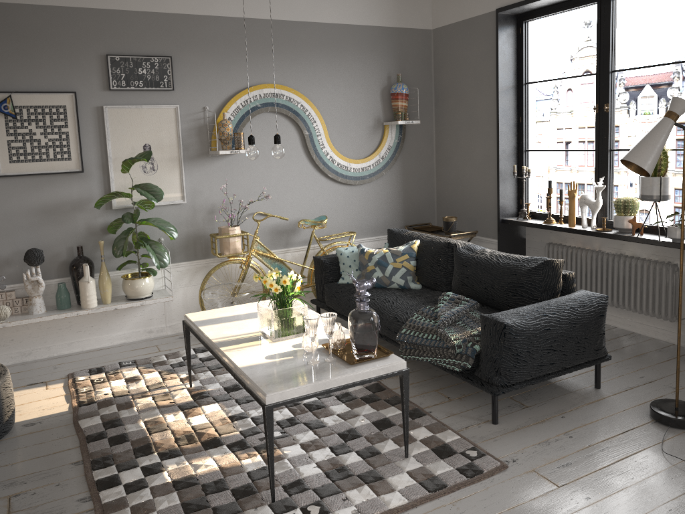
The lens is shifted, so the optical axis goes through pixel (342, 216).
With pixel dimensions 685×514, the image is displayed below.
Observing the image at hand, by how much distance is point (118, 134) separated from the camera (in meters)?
4.63

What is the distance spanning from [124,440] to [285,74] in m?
3.30

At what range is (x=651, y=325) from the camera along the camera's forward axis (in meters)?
4.45

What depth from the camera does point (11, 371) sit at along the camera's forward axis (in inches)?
168

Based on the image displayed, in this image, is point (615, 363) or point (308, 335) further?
point (615, 363)

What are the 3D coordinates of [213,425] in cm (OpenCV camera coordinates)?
(-71, 116, 327)

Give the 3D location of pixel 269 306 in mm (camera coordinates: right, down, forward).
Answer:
(-408, 507, 3324)

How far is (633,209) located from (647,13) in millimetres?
38245

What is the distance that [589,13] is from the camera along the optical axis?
4002 cm

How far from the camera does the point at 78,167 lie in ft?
14.8

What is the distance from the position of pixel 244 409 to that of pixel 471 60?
12.2 feet

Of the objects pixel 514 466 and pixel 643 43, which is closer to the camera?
pixel 514 466

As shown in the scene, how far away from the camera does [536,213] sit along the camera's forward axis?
206 inches

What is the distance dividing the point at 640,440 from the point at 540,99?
4475 cm

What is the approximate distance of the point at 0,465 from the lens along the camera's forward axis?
9.80 ft

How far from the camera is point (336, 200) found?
18.4 ft

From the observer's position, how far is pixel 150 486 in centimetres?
271

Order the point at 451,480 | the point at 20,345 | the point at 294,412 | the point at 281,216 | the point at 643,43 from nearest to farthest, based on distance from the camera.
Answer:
the point at 451,480
the point at 294,412
the point at 20,345
the point at 281,216
the point at 643,43

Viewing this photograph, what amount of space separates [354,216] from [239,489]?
3.36 meters

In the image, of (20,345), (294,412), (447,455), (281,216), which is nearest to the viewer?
(447,455)

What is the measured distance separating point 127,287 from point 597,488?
11.3 ft

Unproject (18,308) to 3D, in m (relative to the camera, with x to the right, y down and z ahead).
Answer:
(-2.37, 0.67, 4.33)

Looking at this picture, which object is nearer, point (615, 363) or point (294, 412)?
point (294, 412)
